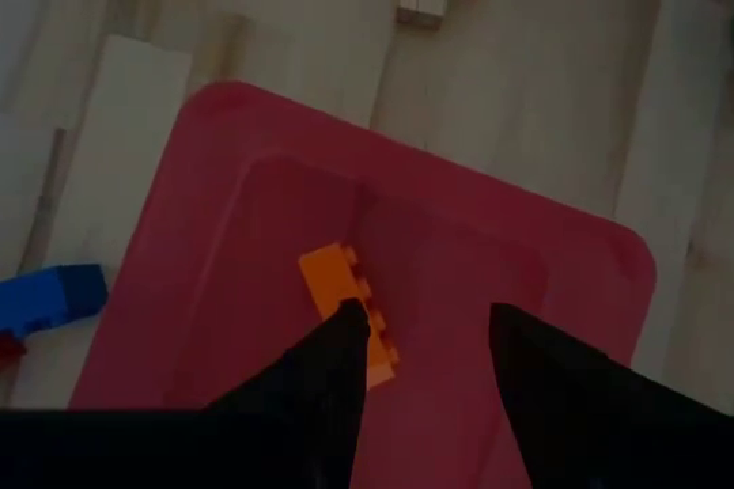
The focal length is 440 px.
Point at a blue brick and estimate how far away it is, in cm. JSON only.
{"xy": [33, 303], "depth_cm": 18.0}
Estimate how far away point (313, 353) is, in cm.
7.5
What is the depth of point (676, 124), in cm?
24.3
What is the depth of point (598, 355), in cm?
7.6
